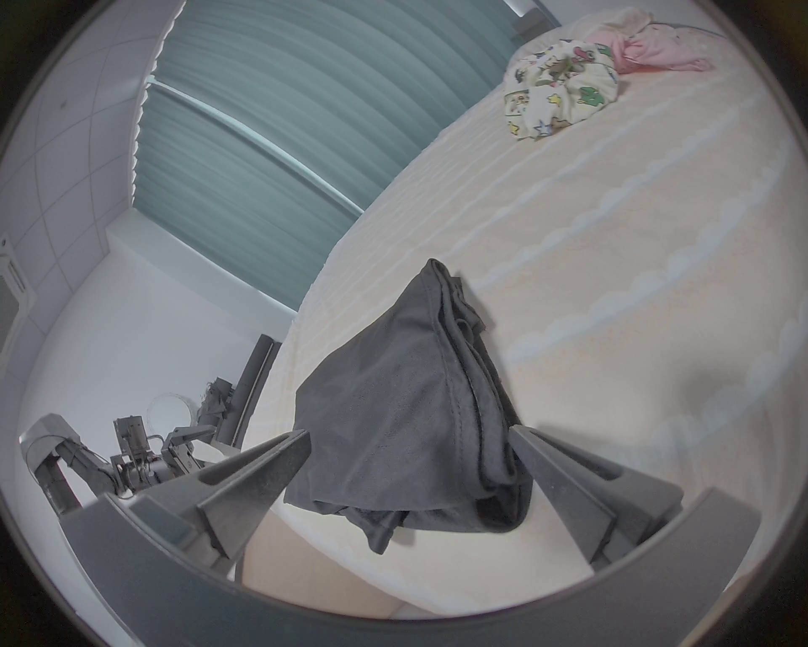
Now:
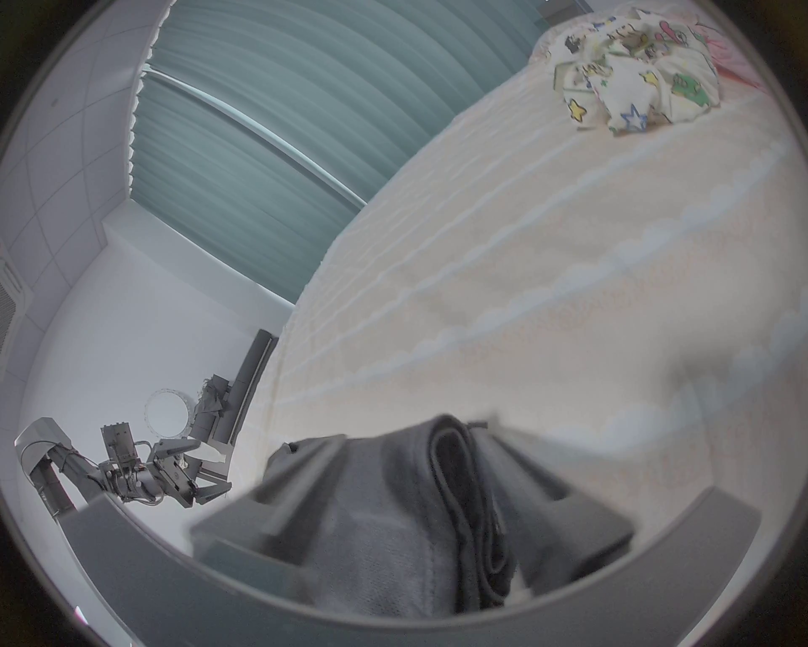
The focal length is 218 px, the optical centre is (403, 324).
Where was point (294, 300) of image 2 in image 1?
[297, 303]
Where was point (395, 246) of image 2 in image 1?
[398, 230]
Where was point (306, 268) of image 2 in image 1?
[307, 274]
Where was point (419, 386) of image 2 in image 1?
hidden
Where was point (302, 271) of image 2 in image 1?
[303, 277]
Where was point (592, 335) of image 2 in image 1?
[503, 232]
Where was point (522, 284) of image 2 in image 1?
[474, 225]
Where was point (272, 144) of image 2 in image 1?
[276, 157]
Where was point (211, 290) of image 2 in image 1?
[214, 297]
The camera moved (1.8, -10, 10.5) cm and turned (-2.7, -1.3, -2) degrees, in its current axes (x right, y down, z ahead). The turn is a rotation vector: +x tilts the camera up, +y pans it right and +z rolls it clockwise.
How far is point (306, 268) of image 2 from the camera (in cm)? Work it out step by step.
Match in image 1: (307, 274)
Lens distortion: small
Corrected for the turn = (307, 274) rotated by (2.7, 1.3, 2) degrees = (314, 260)
Shift in x = 314 - 306 = 8 px, too small to triangulate
Estimated depth ≈ 200.4 cm
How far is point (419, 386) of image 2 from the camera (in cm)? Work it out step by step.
Match in image 1: hidden, so can't triangulate
Estimated depth ≈ 15.0 cm
